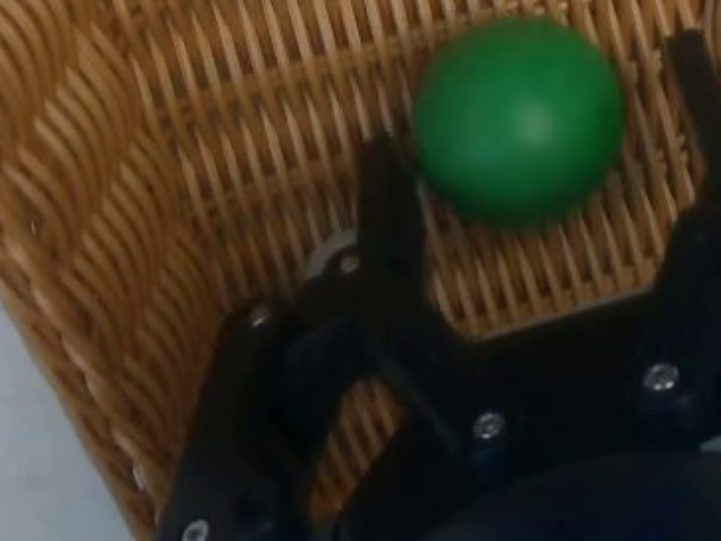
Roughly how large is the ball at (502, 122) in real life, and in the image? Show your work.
Actual size ≈ 4.4 cm
Opposite edges: (411, 122), (622, 122)
Size in pixels = 622 - 411 = 211 px
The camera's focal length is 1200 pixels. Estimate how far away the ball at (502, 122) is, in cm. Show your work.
Depth = focal length * actual size / size in pixels = 1200 * 4.4 / 211 = 25.0 cm
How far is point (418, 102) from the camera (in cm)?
25.3
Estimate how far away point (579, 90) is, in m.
0.244
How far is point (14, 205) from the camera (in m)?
0.231
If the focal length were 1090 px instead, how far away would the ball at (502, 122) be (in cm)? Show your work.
Depth = focal length * actual size / size in pixels = 1090 * 4.4 / 211 = 22.7 cm
